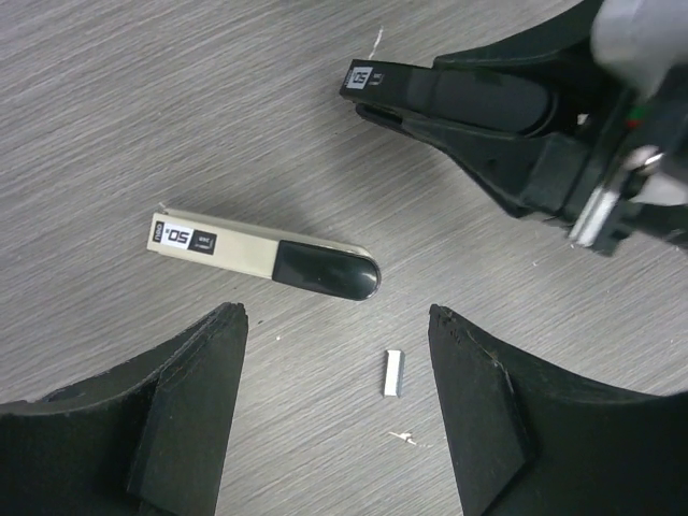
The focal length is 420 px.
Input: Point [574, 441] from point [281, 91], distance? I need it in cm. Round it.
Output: The actual distance between point [574, 441] and point [281, 91] is close to 28 cm.
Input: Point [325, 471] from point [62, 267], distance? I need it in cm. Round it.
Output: The actual distance between point [325, 471] and point [62, 267] is close to 24 cm.
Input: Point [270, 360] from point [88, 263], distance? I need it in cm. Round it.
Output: The actual distance between point [270, 360] and point [88, 263] is close to 14 cm.
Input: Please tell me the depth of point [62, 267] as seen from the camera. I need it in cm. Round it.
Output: The z-distance from the camera to point [62, 267] is 28 cm.
